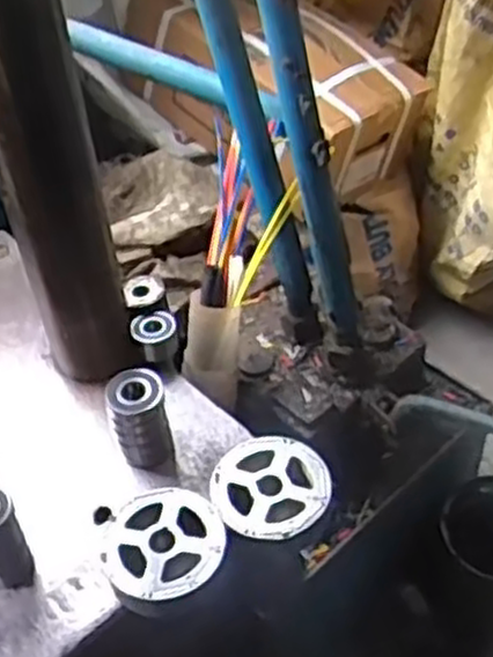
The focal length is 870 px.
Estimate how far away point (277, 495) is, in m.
0.57
